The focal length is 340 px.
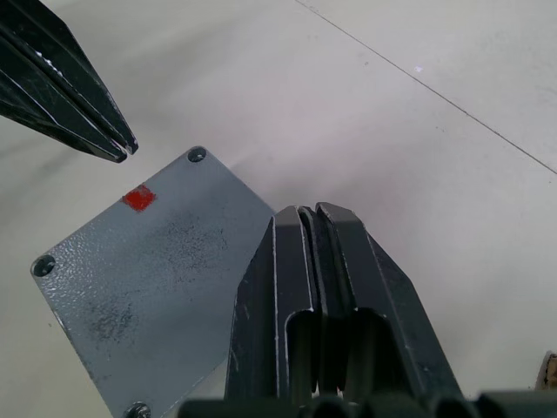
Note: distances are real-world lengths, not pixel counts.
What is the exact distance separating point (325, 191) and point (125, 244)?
0.365ft

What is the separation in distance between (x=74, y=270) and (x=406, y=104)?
0.213 m

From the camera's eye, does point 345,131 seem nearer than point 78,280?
No

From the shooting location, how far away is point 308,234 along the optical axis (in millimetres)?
76

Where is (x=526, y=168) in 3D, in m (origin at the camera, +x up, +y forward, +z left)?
(0.021, 0.195, -0.145)

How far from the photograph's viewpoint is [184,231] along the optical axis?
12.7cm

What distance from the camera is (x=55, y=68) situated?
0.322ft

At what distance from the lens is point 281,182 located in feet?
0.655

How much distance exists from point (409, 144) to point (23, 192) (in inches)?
9.45

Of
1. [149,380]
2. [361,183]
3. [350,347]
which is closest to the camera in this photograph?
[350,347]

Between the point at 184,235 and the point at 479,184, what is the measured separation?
16.4 cm

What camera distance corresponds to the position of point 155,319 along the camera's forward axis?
4.34 inches

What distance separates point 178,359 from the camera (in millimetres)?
104

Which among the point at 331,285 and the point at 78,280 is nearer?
the point at 331,285

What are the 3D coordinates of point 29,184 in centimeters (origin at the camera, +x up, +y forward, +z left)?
(1.3, 21.0, 15.5)

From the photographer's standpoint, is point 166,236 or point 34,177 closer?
point 166,236

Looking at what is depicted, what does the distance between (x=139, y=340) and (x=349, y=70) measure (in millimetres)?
225

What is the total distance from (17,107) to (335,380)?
0.109m

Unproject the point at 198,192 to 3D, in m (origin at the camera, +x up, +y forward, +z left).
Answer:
(0.005, 0.137, 0.032)

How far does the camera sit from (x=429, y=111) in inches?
8.81

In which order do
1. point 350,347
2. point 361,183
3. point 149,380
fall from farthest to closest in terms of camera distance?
1. point 361,183
2. point 149,380
3. point 350,347

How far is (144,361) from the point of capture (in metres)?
0.104

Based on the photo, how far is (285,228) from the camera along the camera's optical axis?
0.247 feet
